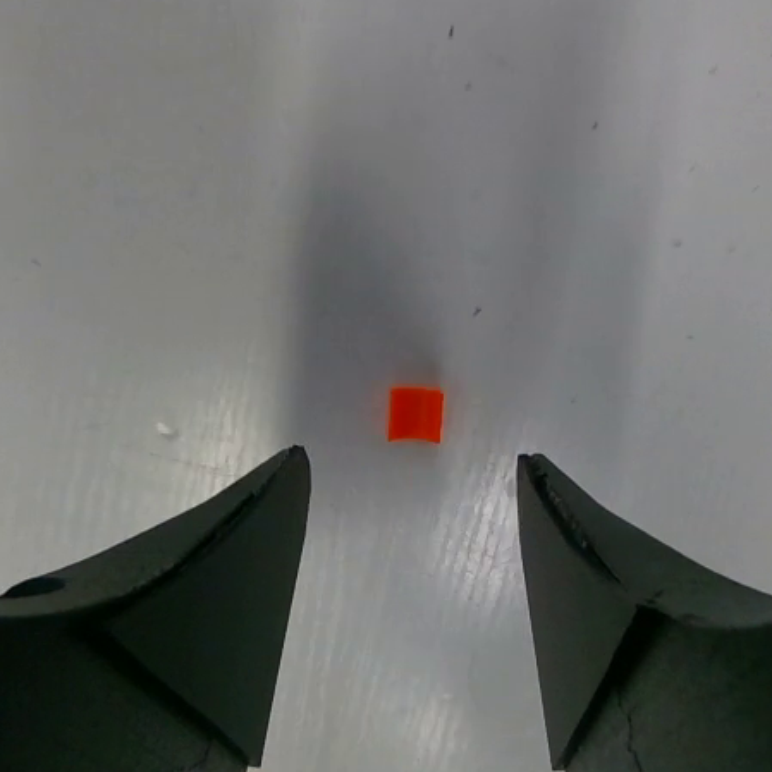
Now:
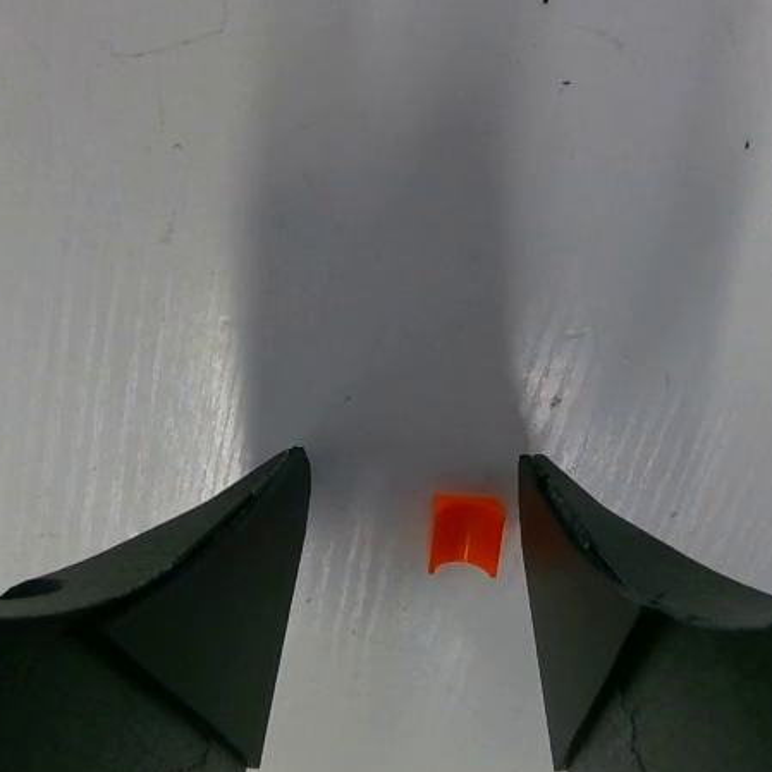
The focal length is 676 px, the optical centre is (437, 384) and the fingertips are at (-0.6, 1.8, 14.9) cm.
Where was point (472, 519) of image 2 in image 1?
[421, 405]
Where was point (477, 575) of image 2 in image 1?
[426, 445]
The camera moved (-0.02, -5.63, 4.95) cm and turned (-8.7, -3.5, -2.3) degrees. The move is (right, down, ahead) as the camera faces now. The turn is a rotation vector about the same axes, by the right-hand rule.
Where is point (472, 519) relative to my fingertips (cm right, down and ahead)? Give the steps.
In image 1: (421, 405)
Lens distortion: small
Without the rotation = (421, 405) rotated by (8.7, 3.5, 2.3) degrees = (464, 302)
Shift in y = 302 - 519 = -217 px
Pixels from centre = 302 - 384 = -82 px
Depth = (focal length * move down - pixels from centre * move ahead) / shift = (676 * (-5.63) - (-82) * 4.95) / (-217) = (-3805.88 - (-405.9)) / (-217) = -3399.98 / (-217) = 15.7 cm
Right of the camera = (x - centre x) * depth / focal length = (472 - 437) * 15.7 / 676 = 0.8 cm
Down from the camera = (y - centre y) * depth / focal length = (519 - 384) * 15.7 / 676 = 3.1 cm
From the fingertips = (right, down, depth) - fingertips = (0.8, 3.1, 15.7) - (-0.6, 1.8, 14.9) = (1.4, 1.3, 0.8) cm
Between the fingers? maybe
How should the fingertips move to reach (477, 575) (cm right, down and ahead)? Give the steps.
In image 1: (426, 445)
Lens distortion: small
Without the rotation = (426, 445) rotated by (8.7, 3.5, 2.3) degrees = (467, 342)
Shift in y = 342 - 575 = -233 px
Pixels from centre = 342 - 384 = -42 px
Depth = (focal length * move down - pixels from centre * move ahead) / shift = (676 * (-5.63) - (-42) * 4.95) / (-233) = (-3805.88 - (-207.9)) / (-233) = -3597.98 / (-233) = 15.4 cm
Right of the camera = (x - centre x) * depth / focal length = (477 - 437) * 15.4 / 676 = 0.9 cm
Down from the camera = (y - centre y) * depth / focal length = (575 - 384) * 15.4 / 676 = 4.4 cm
From the fingertips = (right, down, depth) - fingertips = (0.9, 4.4, 15.4) - (-0.6, 1.8, 14.9) = (1.5, 2.6, 0.5) cm
Between the fingers? no
